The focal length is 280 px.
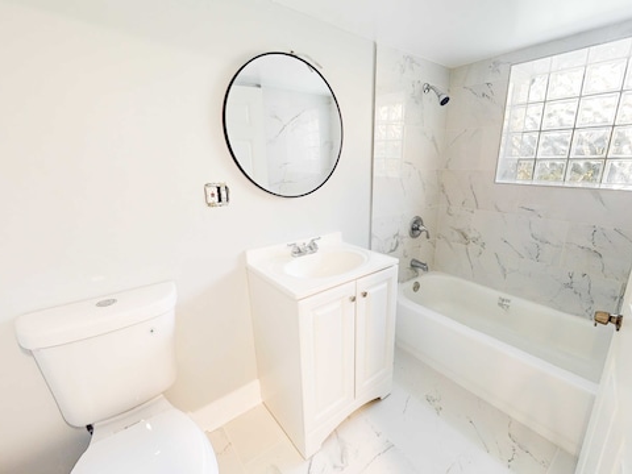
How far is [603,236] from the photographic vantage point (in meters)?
1.53

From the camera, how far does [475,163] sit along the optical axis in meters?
2.06

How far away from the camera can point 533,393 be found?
4.31ft

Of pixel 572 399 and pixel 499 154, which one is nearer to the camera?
pixel 572 399

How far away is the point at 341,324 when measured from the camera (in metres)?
1.28

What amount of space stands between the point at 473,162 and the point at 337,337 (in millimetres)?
1718

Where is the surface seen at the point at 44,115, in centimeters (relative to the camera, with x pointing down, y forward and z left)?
(-39, 100, 87)

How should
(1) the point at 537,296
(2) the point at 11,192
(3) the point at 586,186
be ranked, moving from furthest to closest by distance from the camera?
(1) the point at 537,296 > (3) the point at 586,186 > (2) the point at 11,192

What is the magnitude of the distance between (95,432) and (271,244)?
0.97 meters

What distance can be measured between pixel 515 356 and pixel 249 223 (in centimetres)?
152

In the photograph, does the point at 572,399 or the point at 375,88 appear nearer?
the point at 572,399

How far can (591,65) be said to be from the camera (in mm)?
1526

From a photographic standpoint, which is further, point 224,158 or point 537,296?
point 537,296

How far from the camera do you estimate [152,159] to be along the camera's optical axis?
1174 mm

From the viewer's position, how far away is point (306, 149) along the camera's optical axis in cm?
154

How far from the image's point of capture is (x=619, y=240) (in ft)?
4.85

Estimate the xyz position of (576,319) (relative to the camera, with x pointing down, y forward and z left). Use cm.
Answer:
(54, 168, -170)

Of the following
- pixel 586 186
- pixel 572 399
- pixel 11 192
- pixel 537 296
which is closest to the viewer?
pixel 11 192

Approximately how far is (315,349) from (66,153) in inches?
45.6

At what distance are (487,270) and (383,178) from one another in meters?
1.14

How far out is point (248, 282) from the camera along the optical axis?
150 centimetres

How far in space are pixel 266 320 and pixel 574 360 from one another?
1967 millimetres

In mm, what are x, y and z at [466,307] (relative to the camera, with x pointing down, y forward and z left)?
(593, 2251, -1278)
